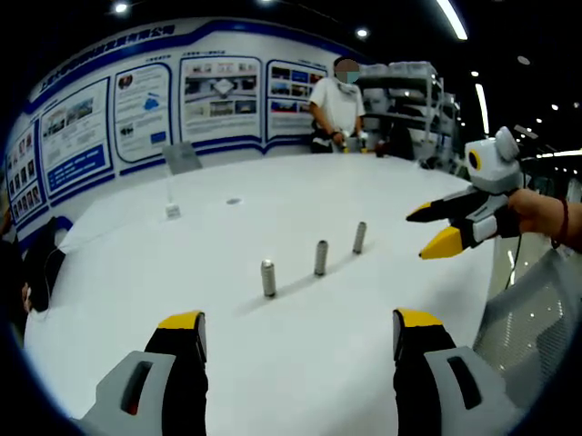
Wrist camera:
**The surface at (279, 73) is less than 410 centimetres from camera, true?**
yes

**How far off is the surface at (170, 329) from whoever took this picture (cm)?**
6.8 centimetres

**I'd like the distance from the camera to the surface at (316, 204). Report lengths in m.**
0.507 metres

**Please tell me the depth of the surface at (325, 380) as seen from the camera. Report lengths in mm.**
141 millimetres

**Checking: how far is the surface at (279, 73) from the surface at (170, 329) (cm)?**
262.4 centimetres

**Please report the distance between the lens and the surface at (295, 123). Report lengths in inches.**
91.9 inches

